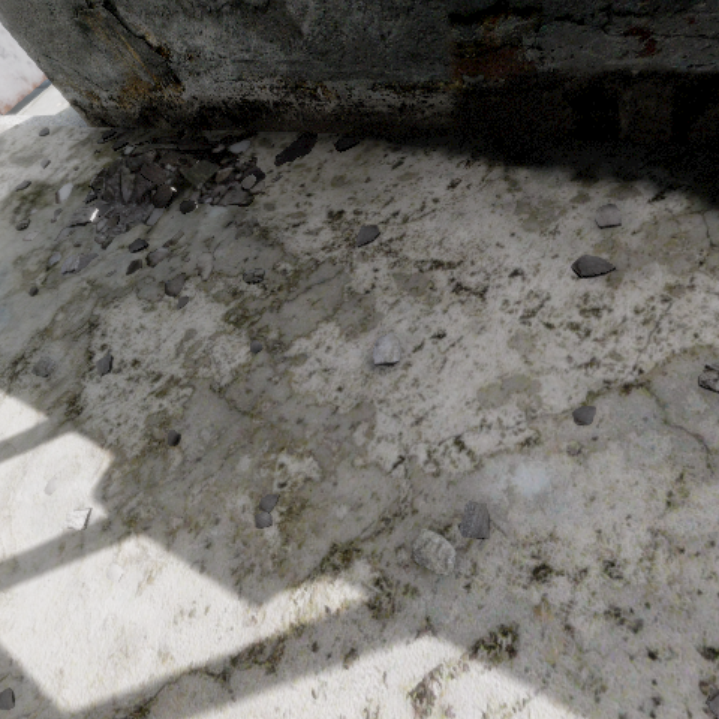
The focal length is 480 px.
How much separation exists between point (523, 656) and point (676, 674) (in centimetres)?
50

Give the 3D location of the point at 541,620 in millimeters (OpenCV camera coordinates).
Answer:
(707, 1016, 1873)

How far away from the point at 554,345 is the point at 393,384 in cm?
85

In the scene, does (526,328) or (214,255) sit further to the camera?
(214,255)

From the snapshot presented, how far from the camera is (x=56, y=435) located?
3.21 m

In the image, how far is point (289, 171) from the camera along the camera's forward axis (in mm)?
3926

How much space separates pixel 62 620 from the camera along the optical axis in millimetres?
2504

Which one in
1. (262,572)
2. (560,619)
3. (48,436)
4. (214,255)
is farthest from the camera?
(214,255)

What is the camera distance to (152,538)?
259cm

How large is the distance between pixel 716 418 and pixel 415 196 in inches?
85.9

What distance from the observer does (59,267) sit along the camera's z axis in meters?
4.28

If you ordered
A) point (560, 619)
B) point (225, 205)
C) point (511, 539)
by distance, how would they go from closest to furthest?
point (560, 619)
point (511, 539)
point (225, 205)

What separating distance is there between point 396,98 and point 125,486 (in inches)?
125

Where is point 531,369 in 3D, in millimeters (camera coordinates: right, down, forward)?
(859, 48, 2410)

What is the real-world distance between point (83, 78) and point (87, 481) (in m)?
4.31

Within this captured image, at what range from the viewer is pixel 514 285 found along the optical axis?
2.69m

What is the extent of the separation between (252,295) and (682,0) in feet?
9.18

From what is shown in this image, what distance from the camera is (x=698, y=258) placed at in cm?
243

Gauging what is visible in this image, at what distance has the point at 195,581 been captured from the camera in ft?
7.83

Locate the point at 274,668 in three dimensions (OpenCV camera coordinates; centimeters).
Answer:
(-37, 134, 208)

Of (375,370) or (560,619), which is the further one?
(375,370)

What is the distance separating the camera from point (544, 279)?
2652 mm

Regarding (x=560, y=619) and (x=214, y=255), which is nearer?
(x=560, y=619)
